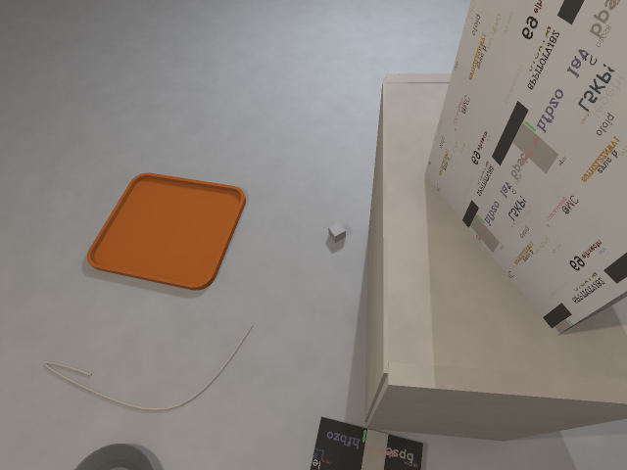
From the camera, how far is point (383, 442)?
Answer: 58.9 cm
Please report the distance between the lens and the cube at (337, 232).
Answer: 77.3 cm
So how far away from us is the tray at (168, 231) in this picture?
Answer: 83.1 cm
